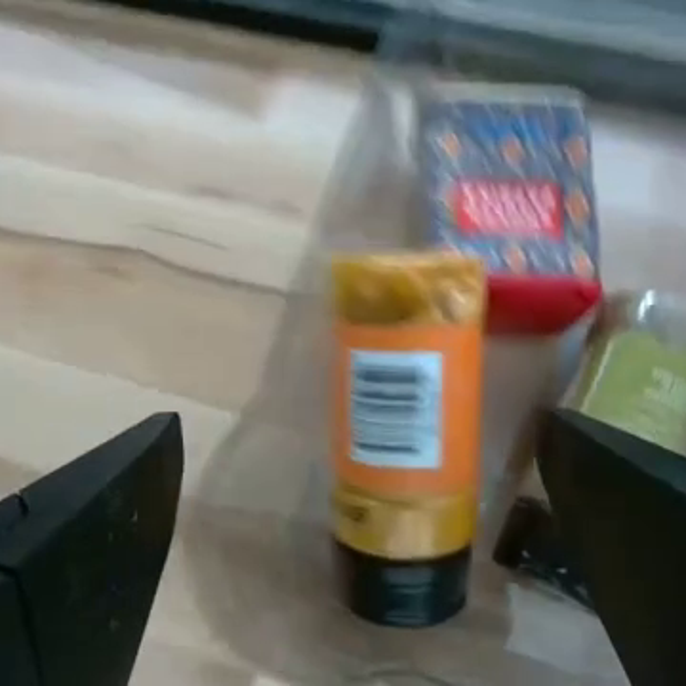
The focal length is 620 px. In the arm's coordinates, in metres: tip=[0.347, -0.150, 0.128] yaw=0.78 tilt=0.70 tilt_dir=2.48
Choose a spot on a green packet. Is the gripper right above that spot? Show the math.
Green packet: at (641, 382)
Where the gripper would land: (382, 490)
Gap right in the image ≈ 0.086 m
Gap up in the image ≈ 0.036 m
Image right, in the arm's axes = (cos(yaw), sin(yaw)) = (cos(0.78), sin(0.78)) = (0.711, 0.703)
Image up, in the arm's axes = (-sin(yaw), cos(yaw)) = (-0.703, 0.711)
Move = gap right · image right + gap up · image up = 0.086 · (0.711, 0.703) + 0.036 · (-0.703, 0.711) = (0.036, 0.086) m
New position = tip + move = (0.347, -0.150) + (0.036, 0.086) = (0.383, -0.064) m
Distance to move = √(0.036² + 0.086²) = 0.093 m
Lined up (within 0.02 m)? 0.093 ≥ 0.02, so no
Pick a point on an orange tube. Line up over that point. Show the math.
Orange tube: at (406, 429)
Where the gripper would land: (382, 490)
Gap right in the image ≈ 0.008 m
Gap up in the image ≈ 0.016 m
Image right, in the arm's axes = (cos(yaw), sin(yaw)) = (cos(0.78), sin(0.78)) = (0.711, 0.703)
Image up, in the arm's axes = (-sin(yaw), cos(yaw)) = (-0.703, 0.711)
Move = gap right · image right + gap up · image up = 0.008 · (0.711, 0.703) + 0.016 · (-0.703, 0.711) = (-0.006, 0.017) m
New position = tip + move = (0.347, -0.150) + (-0.006, 0.017) = (0.341, -0.133) m
Distance to move = √((-0.006)² + 0.017²) = 0.018 m
Already lined up (within 0.02 m)? 0.018 < 0.02, so yes
